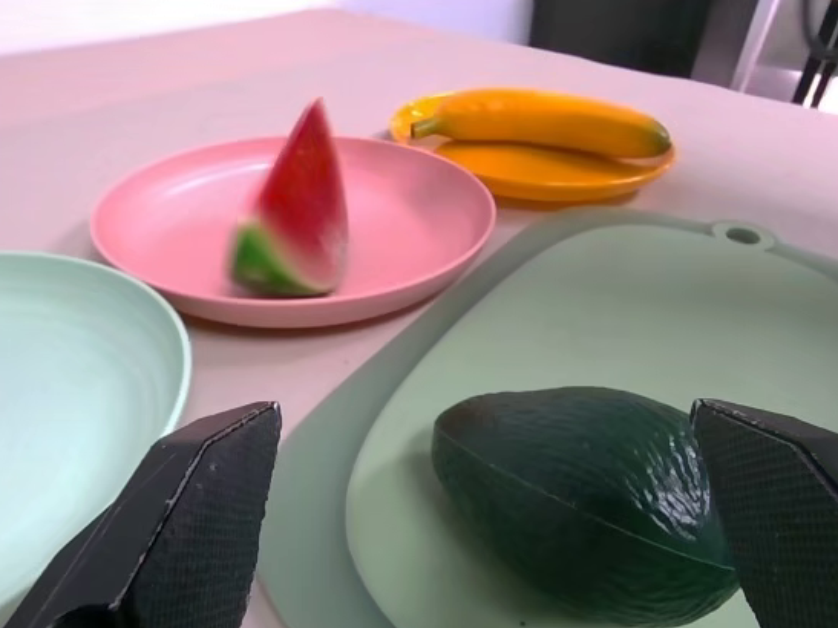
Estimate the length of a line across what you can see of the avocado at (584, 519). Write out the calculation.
Actual size ≈ 5.6 cm
Endpoints: (546, 389), (615, 624)
Size in the image = √((615 − 546)² + (624 − 389)²) = 245 px
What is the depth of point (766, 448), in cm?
8.0
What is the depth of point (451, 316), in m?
0.261
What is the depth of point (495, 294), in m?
0.275
